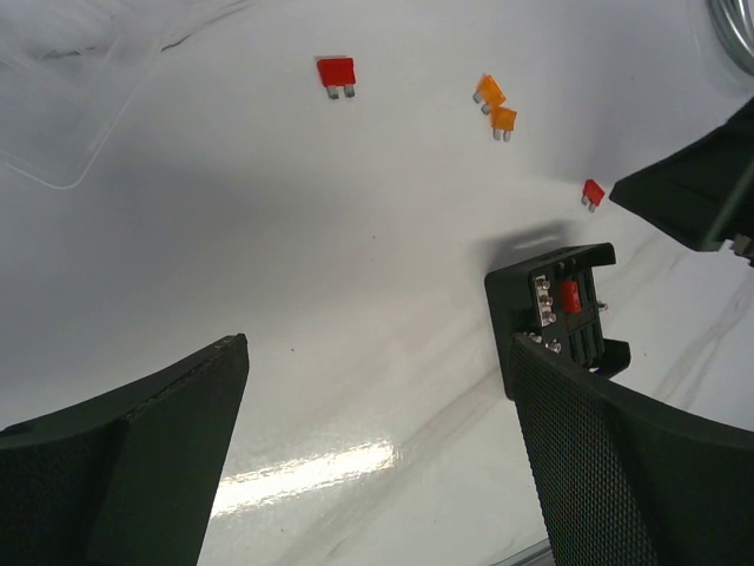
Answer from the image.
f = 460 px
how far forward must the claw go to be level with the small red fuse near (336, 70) 5.7 inches
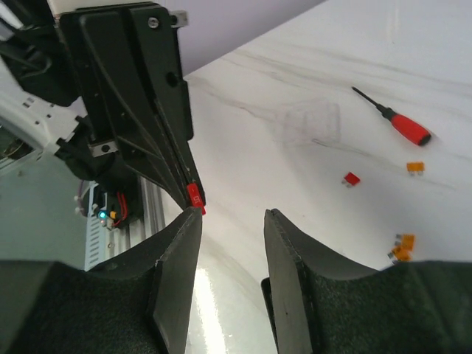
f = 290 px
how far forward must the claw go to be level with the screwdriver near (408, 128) 8.6 inches
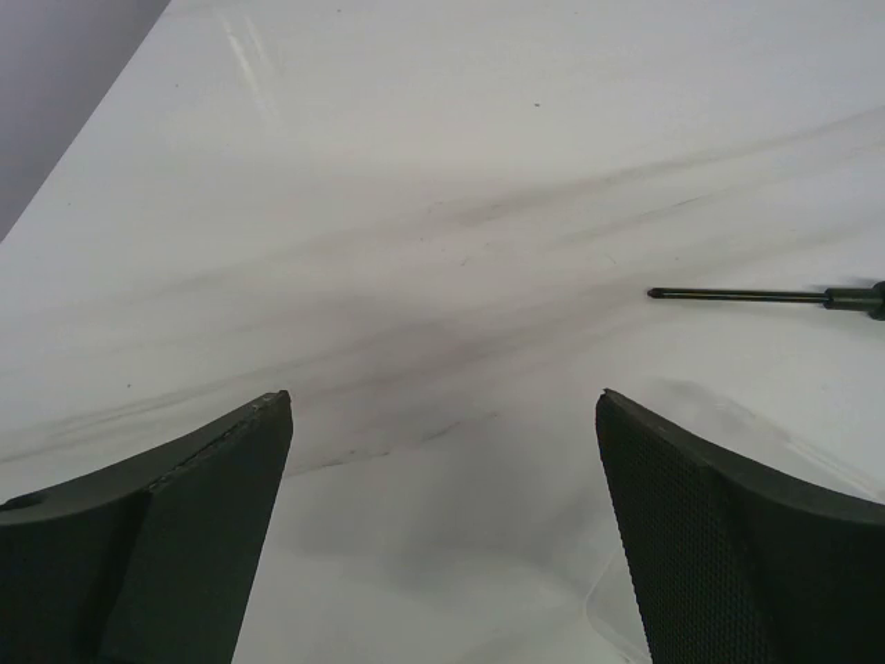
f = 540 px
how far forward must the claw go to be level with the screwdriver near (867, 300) 2.5 inches
